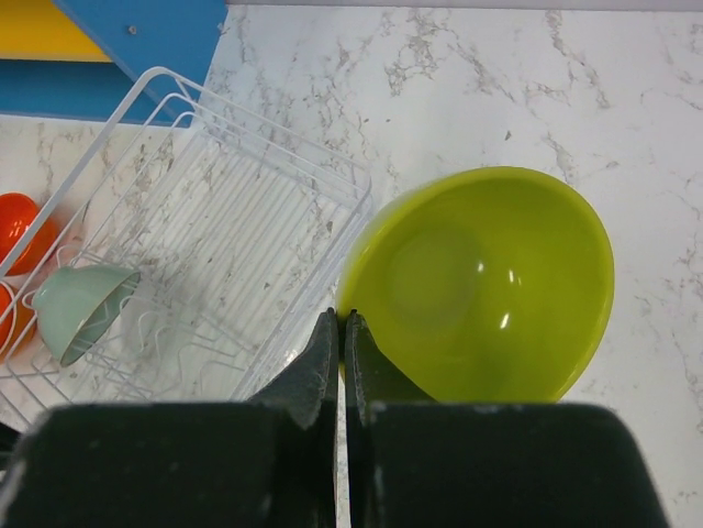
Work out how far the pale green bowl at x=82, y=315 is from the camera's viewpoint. I'd estimate 40.3 cm.
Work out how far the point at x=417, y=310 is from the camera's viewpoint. I'd estimate 19.6 cm.
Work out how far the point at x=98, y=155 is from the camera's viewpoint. I'd estimate 61.6 cm.
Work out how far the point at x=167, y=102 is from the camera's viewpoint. I'd estimate 54.6 cm.
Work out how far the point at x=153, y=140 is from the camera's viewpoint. I'd estimate 60.1 cm.
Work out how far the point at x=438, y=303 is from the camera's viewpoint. I'd estimate 19.8 cm.
